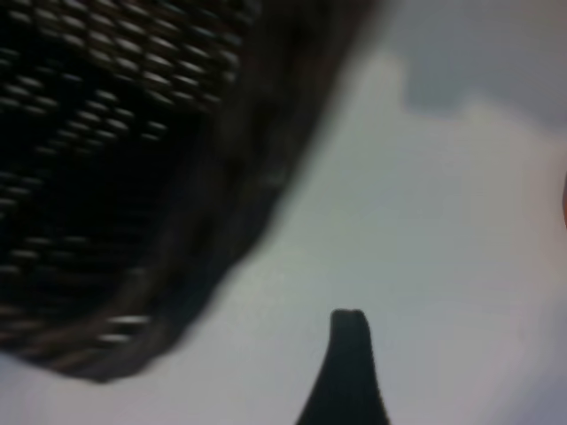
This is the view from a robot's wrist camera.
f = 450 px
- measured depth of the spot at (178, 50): 0.280 m
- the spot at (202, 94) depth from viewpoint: 0.280 m
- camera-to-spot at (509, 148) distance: 0.273 m
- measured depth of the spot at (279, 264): 0.291 m
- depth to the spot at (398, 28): 0.273 m
